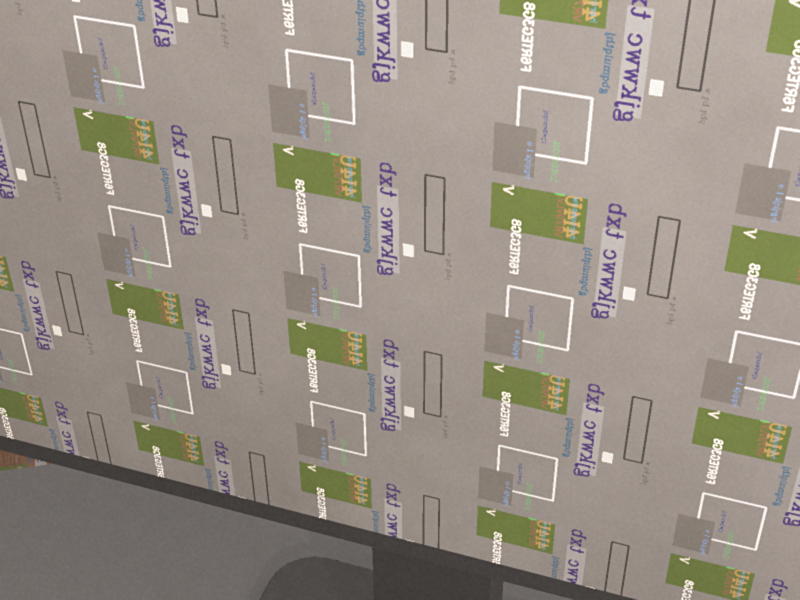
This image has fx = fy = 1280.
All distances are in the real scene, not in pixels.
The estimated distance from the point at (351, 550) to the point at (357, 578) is 3.0 centimeters.
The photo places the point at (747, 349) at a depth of 42.5 centimeters.
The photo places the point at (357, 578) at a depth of 70.4 centimeters.
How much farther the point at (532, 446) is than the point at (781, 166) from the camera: 10.4 centimeters.
